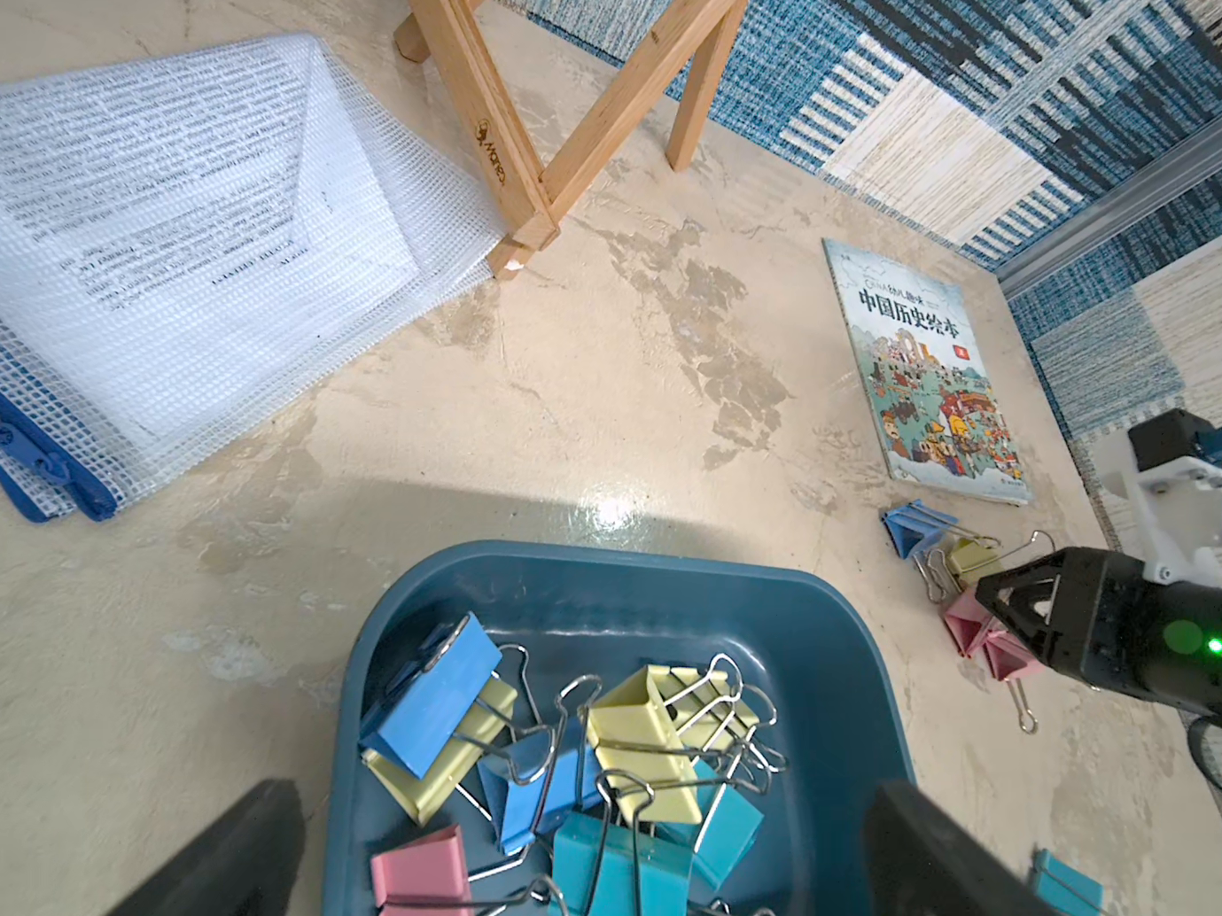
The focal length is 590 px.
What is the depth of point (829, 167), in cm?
63.2
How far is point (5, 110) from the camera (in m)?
0.233
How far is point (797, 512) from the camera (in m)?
0.394
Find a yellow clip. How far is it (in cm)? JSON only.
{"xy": [627, 718], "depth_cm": 23.2}
